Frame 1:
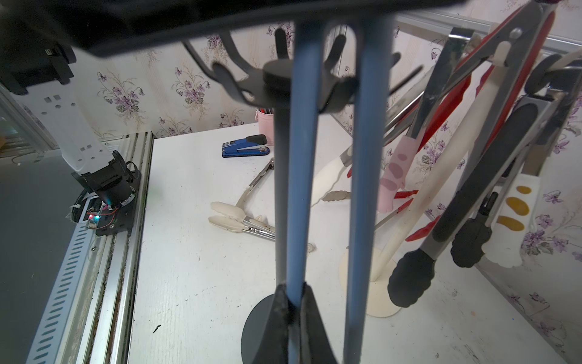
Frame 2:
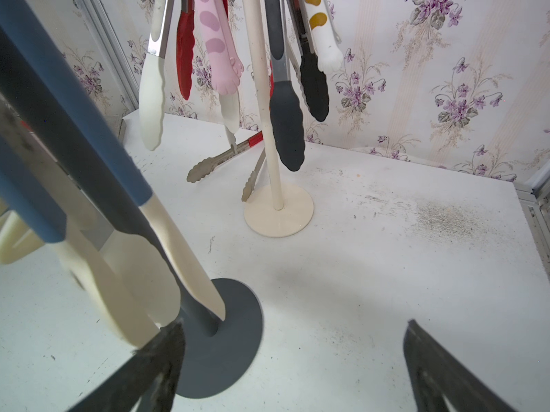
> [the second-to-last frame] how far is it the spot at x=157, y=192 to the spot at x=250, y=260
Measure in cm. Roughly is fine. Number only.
34
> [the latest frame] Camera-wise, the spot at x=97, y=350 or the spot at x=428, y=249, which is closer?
spot at x=97, y=350
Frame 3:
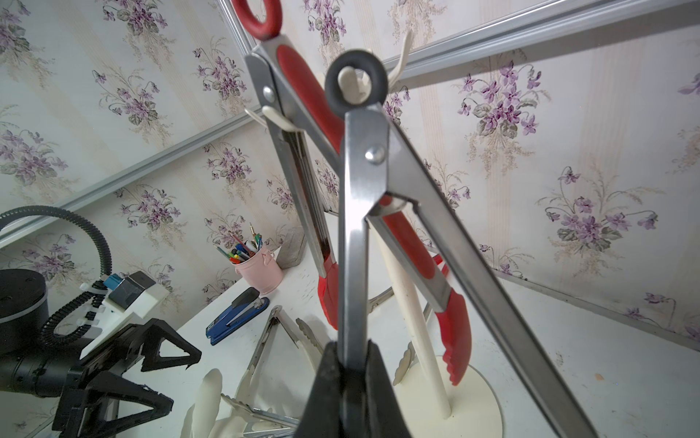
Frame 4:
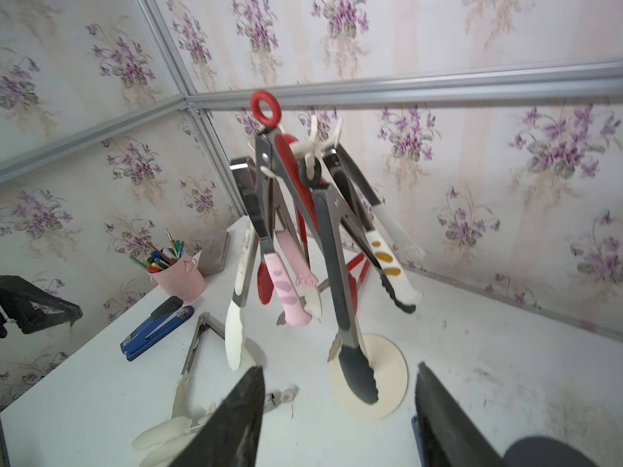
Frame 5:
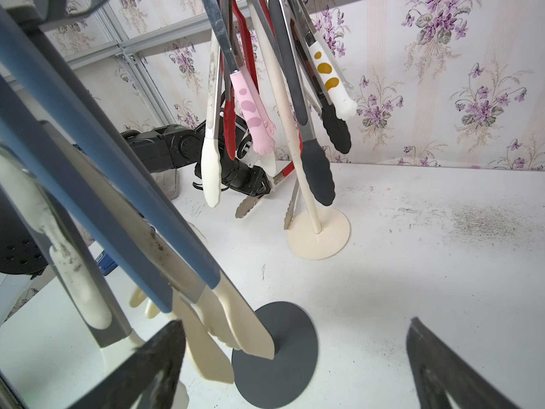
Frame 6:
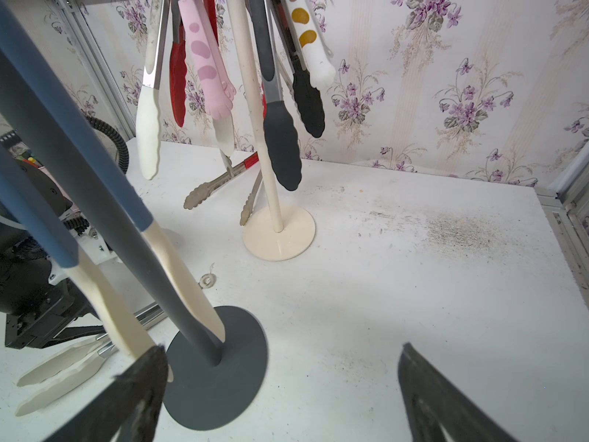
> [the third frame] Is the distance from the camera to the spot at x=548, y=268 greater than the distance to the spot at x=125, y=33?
No
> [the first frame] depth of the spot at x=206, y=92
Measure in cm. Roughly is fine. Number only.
75
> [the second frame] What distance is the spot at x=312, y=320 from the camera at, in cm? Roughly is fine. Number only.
32
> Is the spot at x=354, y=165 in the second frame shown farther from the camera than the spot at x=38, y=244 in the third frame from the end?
No
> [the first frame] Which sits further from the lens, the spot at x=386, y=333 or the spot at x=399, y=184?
spot at x=386, y=333
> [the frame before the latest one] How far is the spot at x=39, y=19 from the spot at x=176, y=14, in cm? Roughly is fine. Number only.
72
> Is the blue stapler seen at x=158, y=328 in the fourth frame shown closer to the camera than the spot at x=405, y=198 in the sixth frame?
No
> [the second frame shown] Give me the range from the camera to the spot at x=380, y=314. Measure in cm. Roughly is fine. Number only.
31
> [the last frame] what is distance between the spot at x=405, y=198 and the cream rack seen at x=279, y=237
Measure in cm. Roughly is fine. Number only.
27
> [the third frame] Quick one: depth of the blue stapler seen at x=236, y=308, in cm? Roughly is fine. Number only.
61
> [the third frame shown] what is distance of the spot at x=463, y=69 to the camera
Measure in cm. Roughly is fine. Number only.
38
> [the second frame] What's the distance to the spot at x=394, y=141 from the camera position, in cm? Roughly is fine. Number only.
57
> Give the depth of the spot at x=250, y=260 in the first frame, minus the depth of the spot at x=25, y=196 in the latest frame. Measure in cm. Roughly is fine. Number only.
37
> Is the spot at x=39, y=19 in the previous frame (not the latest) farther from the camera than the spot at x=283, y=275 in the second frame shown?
No
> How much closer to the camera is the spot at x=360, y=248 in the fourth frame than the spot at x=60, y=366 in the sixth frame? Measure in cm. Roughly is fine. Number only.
6
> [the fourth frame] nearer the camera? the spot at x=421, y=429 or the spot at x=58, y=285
spot at x=421, y=429
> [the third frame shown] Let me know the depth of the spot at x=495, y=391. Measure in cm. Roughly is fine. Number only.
34
